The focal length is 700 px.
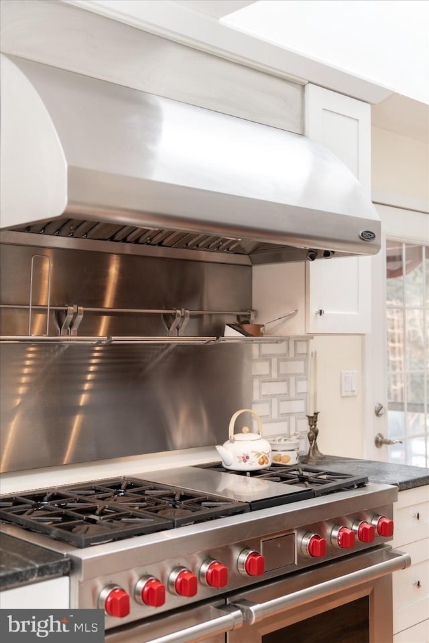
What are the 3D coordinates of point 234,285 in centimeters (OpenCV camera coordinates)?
(8, -14, 278)

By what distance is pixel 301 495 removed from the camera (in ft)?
7.02

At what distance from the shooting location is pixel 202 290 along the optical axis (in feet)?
8.77

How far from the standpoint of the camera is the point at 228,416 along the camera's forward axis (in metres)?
2.73

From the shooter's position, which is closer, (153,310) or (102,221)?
(102,221)

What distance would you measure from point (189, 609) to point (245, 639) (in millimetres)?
235

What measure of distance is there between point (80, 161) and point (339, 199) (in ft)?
3.23

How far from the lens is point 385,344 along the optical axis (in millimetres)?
3541

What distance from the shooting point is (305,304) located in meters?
2.59

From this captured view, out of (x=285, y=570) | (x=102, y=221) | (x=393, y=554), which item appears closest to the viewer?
(x=102, y=221)

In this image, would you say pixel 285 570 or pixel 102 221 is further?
pixel 285 570

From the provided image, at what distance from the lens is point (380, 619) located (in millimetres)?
2342

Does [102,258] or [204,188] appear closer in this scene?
[204,188]

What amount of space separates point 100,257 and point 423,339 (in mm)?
2081

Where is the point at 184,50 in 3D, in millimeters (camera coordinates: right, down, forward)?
(-97, -882, 2273)

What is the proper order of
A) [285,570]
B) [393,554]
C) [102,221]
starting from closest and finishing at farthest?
1. [102,221]
2. [285,570]
3. [393,554]

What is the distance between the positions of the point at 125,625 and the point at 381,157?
264cm

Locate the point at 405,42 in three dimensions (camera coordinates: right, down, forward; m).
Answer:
(0.85, -1.25, 3.12)

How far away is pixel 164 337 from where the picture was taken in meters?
2.32

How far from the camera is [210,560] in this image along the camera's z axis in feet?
5.87

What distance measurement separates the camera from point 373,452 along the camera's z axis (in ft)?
11.3

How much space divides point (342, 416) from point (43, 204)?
207 centimetres

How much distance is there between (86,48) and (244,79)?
0.64 meters
